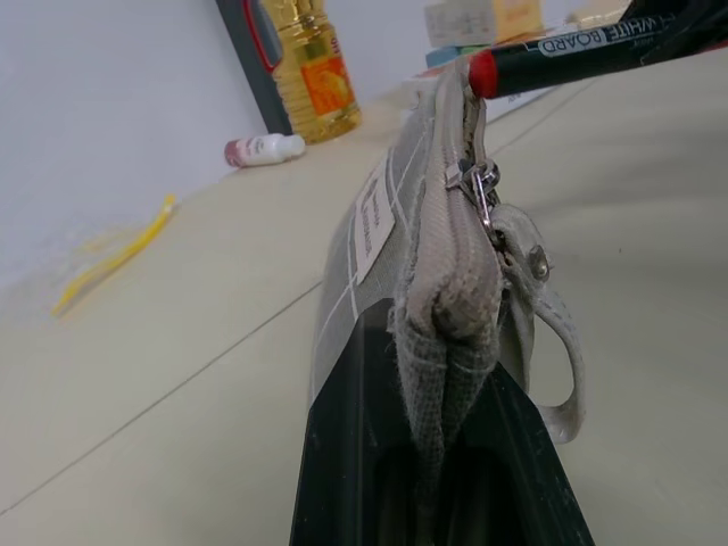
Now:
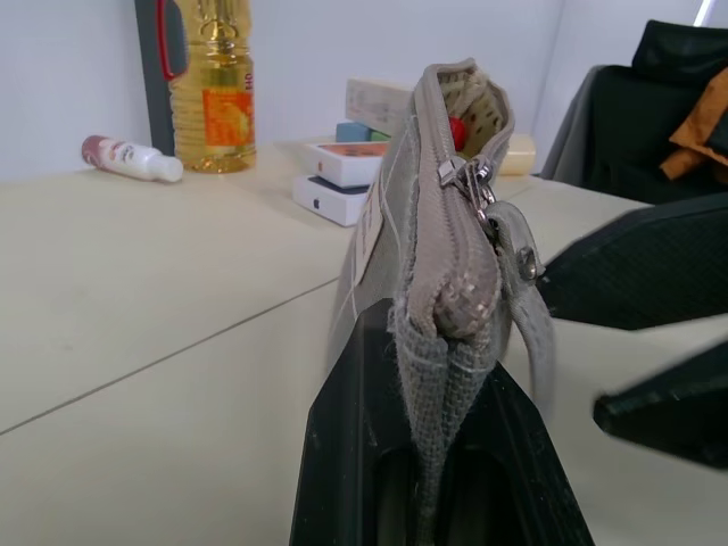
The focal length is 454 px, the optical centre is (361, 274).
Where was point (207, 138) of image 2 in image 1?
[316, 109]
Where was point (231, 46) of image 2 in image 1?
[311, 19]
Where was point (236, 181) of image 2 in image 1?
[349, 139]
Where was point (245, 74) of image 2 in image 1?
[330, 40]
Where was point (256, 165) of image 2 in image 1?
[363, 120]
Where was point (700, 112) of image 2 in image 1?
out of view
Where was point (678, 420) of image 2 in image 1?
moved
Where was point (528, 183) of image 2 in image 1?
hidden
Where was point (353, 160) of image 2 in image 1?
hidden
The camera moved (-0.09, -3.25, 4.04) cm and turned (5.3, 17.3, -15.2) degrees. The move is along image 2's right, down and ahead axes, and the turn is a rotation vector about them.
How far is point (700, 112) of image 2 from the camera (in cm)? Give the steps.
Match in image 1: out of view, so can't triangulate
Depth ~ 114.3 cm
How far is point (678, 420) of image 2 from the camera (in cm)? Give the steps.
Match in image 1: it moved, so can't triangulate
Depth ~ 9.4 cm
